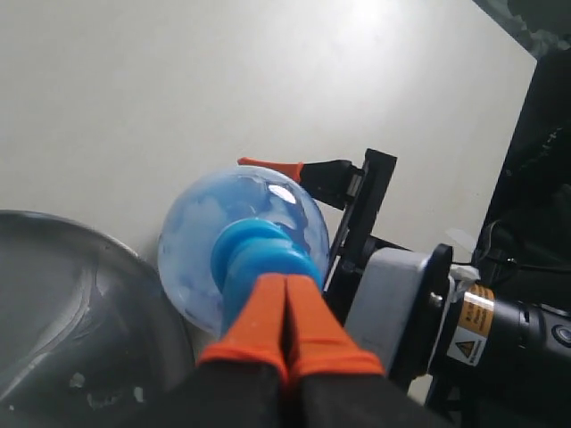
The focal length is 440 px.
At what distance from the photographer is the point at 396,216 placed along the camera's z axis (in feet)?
1.544

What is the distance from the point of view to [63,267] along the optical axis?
0.324 meters

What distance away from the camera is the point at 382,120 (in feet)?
1.663

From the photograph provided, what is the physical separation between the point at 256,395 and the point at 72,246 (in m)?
0.302

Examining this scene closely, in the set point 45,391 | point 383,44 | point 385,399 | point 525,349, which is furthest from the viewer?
point 383,44

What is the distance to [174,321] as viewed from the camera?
34.0 centimetres

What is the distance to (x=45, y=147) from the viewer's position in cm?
34.7

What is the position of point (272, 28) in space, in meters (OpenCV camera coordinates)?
(-0.013, -0.182, 0.482)

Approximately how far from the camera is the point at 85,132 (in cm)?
36.3

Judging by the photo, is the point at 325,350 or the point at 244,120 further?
the point at 244,120

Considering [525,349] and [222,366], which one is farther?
[525,349]

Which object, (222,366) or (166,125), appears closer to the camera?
(222,366)

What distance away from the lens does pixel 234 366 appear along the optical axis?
7.4 centimetres

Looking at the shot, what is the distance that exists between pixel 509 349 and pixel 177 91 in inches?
13.08

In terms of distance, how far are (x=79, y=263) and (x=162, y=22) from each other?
0.790 ft

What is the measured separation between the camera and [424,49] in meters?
0.578

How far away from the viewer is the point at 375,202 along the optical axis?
0.263 meters

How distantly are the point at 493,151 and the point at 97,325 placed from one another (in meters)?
0.501

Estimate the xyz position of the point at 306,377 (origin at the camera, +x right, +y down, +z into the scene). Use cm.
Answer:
(0.4, 3.0, 7.3)

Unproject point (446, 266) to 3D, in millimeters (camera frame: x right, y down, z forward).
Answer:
(79, 35, 214)

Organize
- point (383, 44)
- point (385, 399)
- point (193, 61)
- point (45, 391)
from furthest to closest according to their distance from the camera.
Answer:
1. point (383, 44)
2. point (193, 61)
3. point (45, 391)
4. point (385, 399)

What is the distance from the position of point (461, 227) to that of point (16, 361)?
441mm

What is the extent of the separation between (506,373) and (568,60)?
120.3 cm
